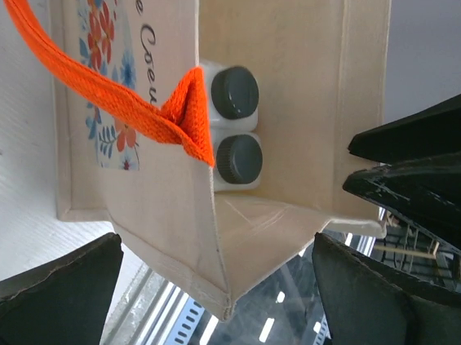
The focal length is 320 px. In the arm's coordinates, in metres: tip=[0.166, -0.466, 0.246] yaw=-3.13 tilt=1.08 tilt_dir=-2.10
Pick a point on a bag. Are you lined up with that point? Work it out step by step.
Bag: pixel (313, 53)
Spot straight below the gripper: (163, 229)
Gap right in the picture ≈ 0.112 m
Gap up in the picture ≈ 0.126 m
Picture right, in the arm's axes = (cos(yaw), sin(yaw)) = (cos(-3.13), sin(-3.13)) = (-1.000, -0.012)
Picture up, in the arm's axes = (-sin(yaw), cos(yaw)) = (0.012, -1.000)
Move = gap right × picture right + gap up × picture up = 0.112 × (-1.000, -0.012) + 0.126 × (0.012, -1.000) = (-0.110, -0.127) m
Target = tip + move = (0.166, -0.466) + (-0.110, -0.127) = (0.056, -0.593) m
Length of the move = √((-0.110)² + (-0.127)²) = 0.168 m
Lined up (within 0.02 m)? 0.168 ≥ 0.02, so no
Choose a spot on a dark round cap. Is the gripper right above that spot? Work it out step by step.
Dark round cap: pixel (234, 86)
Spot straight below the gripper: (163, 229)
Gap right in the picture ≈ 0.053 m
Gap up in the picture ≈ 0.093 m
Picture right, in the arm's axes = (cos(yaw), sin(yaw)) = (cos(-3.13), sin(-3.13)) = (-1.000, -0.012)
Picture up, in the arm's axes = (-sin(yaw), cos(yaw)) = (0.012, -1.000)
Move = gap right × picture right + gap up × picture up = 0.053 × (-1.000, -0.012) + 0.093 × (0.012, -1.000) = (-0.052, -0.094) m
Target = tip + move = (0.166, -0.466) + (-0.052, -0.094) = (0.114, -0.560) m
Length of the move = √((-0.052)² + (-0.094)²) = 0.107 m
Lined up (within 0.02 m)? 0.107 ≥ 0.02, so no
